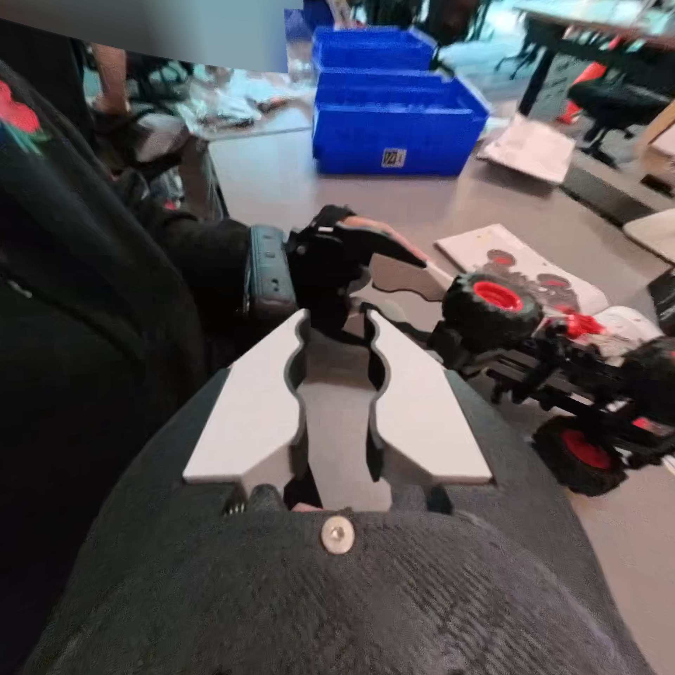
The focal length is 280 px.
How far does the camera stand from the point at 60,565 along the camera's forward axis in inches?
5.92

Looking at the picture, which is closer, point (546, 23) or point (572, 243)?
point (572, 243)

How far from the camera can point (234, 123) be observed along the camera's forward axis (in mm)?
643

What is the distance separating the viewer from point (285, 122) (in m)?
0.67

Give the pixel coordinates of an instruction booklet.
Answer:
(511, 255)

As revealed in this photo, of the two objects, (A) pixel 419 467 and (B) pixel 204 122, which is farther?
(B) pixel 204 122

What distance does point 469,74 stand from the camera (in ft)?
11.55

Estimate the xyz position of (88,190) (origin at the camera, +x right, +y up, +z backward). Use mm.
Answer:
(-181, 107, -206)

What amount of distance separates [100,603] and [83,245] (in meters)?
0.22

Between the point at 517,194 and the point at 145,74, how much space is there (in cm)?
278.5

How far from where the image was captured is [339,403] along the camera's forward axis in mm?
276

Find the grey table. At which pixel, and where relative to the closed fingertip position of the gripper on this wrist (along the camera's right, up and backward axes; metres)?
[263, 171], offset (-0.140, 0.298, -0.381)

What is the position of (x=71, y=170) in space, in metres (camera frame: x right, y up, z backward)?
(-0.186, 0.117, -0.198)

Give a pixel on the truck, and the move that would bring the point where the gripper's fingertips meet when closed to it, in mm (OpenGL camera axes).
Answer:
(547, 365), offset (144, -34, -41)

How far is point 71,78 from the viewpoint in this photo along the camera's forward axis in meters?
0.63

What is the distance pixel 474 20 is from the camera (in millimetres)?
3455

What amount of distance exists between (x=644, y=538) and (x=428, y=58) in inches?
39.71

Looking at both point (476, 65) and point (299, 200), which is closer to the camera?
point (299, 200)

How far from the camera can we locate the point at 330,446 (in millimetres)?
252

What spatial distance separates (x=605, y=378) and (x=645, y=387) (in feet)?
0.06
